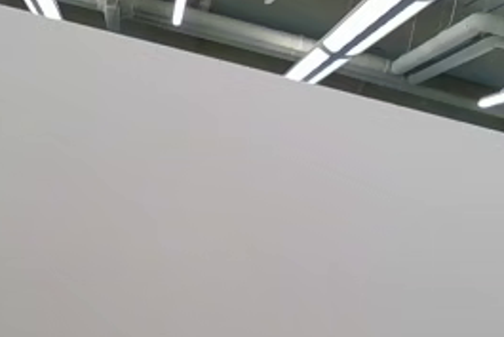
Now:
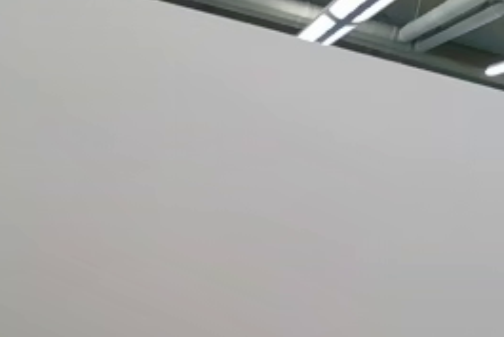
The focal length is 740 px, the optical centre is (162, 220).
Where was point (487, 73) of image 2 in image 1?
[480, 105]
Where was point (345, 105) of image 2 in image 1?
[336, 143]
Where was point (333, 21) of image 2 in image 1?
[327, 55]
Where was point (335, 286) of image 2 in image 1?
[329, 323]
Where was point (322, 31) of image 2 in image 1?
[316, 64]
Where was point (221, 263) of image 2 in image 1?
[215, 300]
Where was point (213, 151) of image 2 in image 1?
[207, 189]
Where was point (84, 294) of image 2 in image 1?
[78, 331]
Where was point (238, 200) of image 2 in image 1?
[232, 238]
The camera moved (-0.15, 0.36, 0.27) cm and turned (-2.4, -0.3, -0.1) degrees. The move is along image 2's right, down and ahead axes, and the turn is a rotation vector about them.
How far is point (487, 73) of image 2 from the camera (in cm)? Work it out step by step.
Same point in image 1: (480, 105)
Lens distortion: small
Corrected for the turn = (480, 105) rotated by (2.4, 0.3, 0.1) degrees = (487, 73)
Disparity in x = 487 - 487 = 0 px, too small to triangulate
Depth by eye: about 502.9 cm
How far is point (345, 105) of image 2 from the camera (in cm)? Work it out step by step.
Same point in image 1: (336, 143)
Lens distortion: small
Corrected for the turn = (336, 143) rotated by (2.4, 0.3, 0.1) degrees = (341, 112)
Disparity in y = 112 - 105 = 7 px, too small to triangulate
Depth by eye: about 43.9 cm
